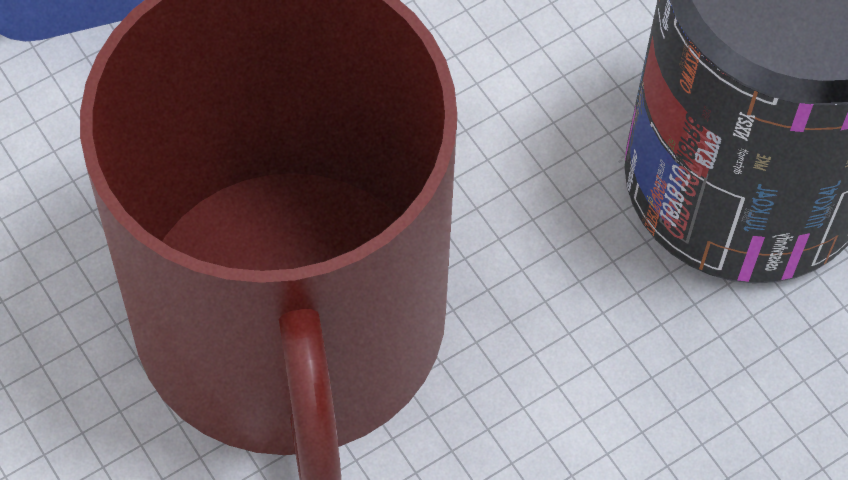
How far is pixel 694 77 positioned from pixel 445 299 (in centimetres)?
9.8

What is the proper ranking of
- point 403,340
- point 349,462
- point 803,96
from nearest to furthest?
1. point 803,96
2. point 403,340
3. point 349,462

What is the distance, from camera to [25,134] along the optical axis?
610mm

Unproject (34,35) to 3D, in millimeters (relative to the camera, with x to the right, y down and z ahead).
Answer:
(-121, -63, 622)

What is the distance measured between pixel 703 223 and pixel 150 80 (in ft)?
0.52

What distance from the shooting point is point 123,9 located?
0.62m

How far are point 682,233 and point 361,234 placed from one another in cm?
9.4

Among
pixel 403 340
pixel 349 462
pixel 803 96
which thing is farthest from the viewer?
pixel 349 462

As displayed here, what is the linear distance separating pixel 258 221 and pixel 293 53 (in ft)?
0.23

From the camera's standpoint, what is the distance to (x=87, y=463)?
22.12 inches

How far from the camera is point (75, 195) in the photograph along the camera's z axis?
60.0 cm

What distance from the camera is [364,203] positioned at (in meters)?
0.60

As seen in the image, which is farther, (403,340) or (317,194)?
(317,194)

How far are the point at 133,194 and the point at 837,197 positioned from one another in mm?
191

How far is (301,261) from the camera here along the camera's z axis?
0.59 m

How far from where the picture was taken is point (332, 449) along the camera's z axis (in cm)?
47.8

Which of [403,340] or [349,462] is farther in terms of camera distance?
[349,462]

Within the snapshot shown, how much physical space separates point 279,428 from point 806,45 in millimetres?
173

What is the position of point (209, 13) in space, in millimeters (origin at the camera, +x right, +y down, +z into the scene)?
(-55, -58, 517)

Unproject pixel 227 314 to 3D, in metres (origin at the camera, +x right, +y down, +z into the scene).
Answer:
(-0.047, 0.018, 0.483)

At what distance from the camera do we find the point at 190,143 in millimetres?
565

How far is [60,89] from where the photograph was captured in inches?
24.29
